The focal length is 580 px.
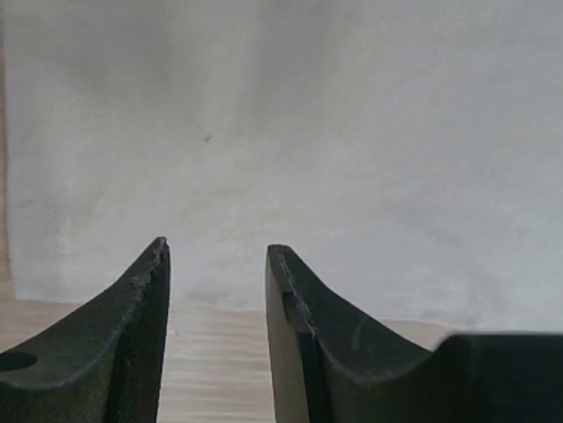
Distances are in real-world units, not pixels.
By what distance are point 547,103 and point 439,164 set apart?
3.9 cm

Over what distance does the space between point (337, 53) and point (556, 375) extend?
152mm

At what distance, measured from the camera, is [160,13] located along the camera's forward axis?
16.2 cm

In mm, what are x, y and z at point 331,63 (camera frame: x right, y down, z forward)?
(15, -46, 177)

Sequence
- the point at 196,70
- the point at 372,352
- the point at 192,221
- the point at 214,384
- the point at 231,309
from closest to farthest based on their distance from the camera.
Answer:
1. the point at 372,352
2. the point at 196,70
3. the point at 192,221
4. the point at 231,309
5. the point at 214,384

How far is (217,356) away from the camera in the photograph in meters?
0.26

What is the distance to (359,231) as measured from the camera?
22.0 cm

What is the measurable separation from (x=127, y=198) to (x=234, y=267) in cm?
5.1

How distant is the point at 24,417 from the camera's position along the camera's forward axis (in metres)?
0.04

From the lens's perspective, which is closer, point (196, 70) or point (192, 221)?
point (196, 70)

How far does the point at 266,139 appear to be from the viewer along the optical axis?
19.2 cm

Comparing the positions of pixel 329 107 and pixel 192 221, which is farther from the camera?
pixel 192 221

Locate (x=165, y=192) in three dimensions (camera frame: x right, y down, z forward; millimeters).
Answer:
(-41, -7, 200)

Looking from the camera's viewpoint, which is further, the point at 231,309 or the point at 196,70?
the point at 231,309

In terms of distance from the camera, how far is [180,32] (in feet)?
0.55

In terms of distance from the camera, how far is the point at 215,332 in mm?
246

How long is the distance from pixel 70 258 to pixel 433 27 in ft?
0.49

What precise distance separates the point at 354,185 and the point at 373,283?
0.05 m

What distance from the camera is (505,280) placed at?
24.2 centimetres

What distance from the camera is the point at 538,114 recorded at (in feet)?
0.64

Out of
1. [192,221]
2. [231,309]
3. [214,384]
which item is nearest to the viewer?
[192,221]

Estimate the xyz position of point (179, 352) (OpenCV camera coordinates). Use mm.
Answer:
(-45, 61, 251)

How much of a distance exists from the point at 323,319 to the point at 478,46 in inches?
4.71
